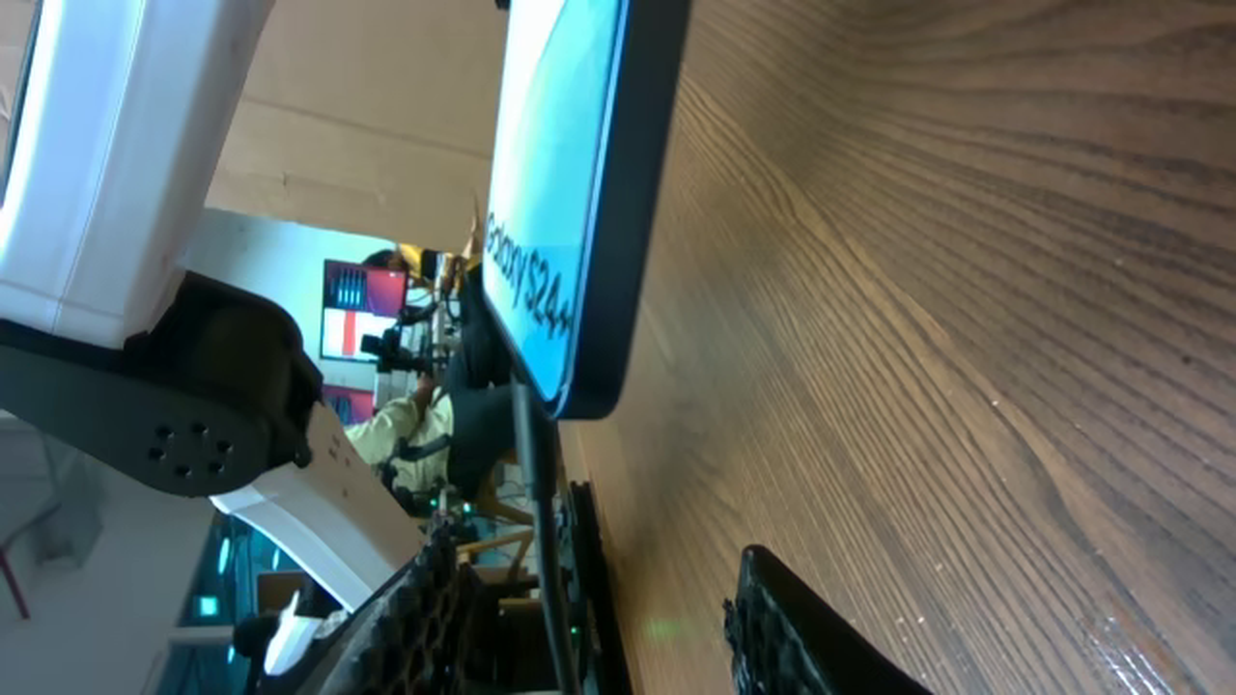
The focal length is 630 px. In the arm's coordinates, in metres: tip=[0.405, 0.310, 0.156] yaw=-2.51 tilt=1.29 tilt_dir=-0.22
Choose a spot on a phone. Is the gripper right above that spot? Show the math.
Phone: pixel (586, 195)
Where the gripper would land: (1218, 586)
Offset right in the image ~ 0.037 m, after correcting for the viewing angle (in raw pixels, the point is left of the landing spot)
Offset up in the image ~ 0.039 m
Image right, in the arm's axes = (cos(yaw), sin(yaw)) = (cos(-2.51), sin(-2.51)) = (-0.807, -0.590)
Image up, in the arm's axes = (-sin(yaw), cos(yaw)) = (0.590, -0.807)
Move = offset right * image right + offset up * image up = 0.037 * (-0.807, -0.590) + 0.039 * (0.590, -0.807) = (-0.007, -0.053) m
Target = tip + move = (0.405, 0.310) + (-0.007, -0.053) = (0.398, 0.257) m
Length of the move = sqrt((-0.007)**2 + (-0.053)**2) = 0.053 m
Lined up (within 0.02 m)? 0.053 >= 0.02, so no
